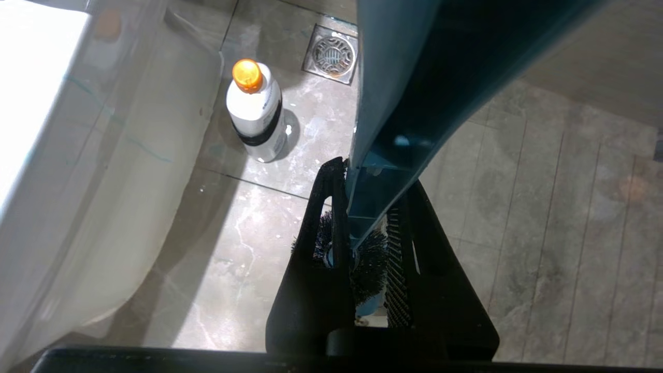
(1) camera to the white bottle distance pls
Give it in m. Leave out the unit.
Solution: 0.378
(2) What does the orange cap at (247, 75) measure across? Give it in m. Leave out the unit.
Solution: 0.028
(3) Let me know the depth of the orange cap at (247, 75). Give it in m. Leave out the unit.
Solution: 0.348
